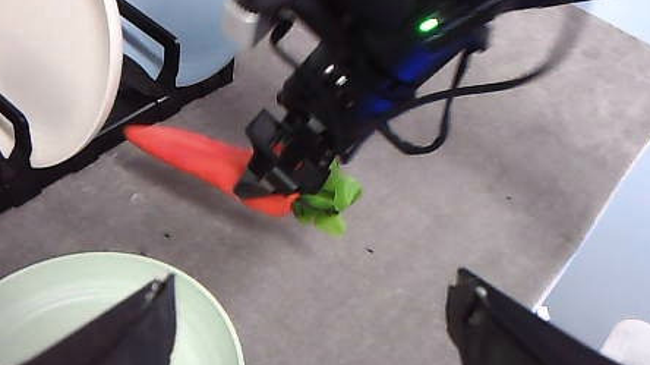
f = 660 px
Which way should the camera turn, left or right, for the carrot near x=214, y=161 to still be visible after whatever is at the centre of the current view has left the frame?
Left.

For someone looking through this camera's viewfinder, is the carrot on their right or left?
Left.

